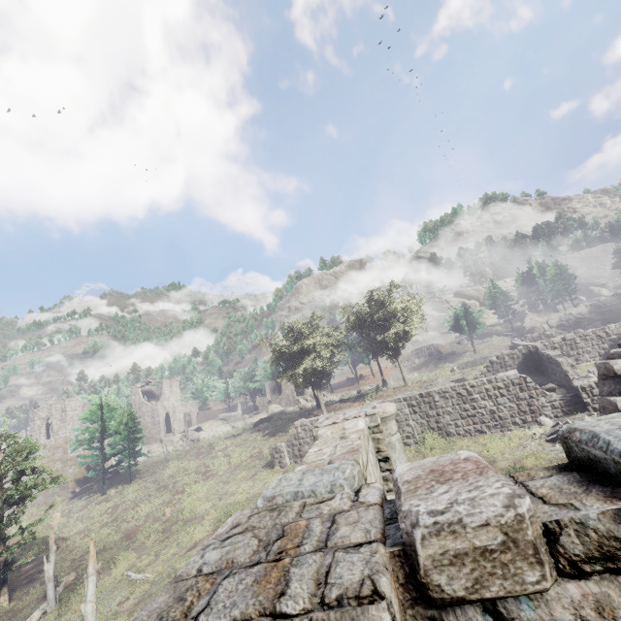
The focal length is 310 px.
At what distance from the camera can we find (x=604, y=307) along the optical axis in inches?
1727

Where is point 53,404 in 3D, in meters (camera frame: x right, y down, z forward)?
(-32.24, 11.76, 39.00)

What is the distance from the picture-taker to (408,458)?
18.0 meters

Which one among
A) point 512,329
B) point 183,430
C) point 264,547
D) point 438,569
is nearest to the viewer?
point 438,569

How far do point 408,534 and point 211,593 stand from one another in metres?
1.04

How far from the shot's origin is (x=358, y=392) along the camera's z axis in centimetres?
4938

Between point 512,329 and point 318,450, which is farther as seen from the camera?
point 512,329

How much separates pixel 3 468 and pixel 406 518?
2604 cm

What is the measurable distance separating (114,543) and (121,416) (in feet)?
50.2

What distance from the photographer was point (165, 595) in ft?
5.45

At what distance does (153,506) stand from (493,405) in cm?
2548

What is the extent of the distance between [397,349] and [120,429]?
30.2m

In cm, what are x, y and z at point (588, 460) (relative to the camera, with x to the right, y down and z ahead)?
(161, 87, 179)

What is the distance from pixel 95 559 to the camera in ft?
39.7

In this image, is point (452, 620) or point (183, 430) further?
point (183, 430)

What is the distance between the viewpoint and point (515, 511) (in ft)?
4.68

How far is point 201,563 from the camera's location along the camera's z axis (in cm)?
191

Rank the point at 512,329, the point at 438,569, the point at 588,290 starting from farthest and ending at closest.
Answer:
the point at 588,290
the point at 512,329
the point at 438,569

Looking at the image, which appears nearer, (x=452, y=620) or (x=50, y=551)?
(x=452, y=620)

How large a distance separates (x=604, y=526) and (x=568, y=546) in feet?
0.61

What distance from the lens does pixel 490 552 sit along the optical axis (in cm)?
142

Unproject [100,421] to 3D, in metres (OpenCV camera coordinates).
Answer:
(-22.39, 11.84, 33.09)

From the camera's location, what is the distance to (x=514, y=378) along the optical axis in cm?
1742
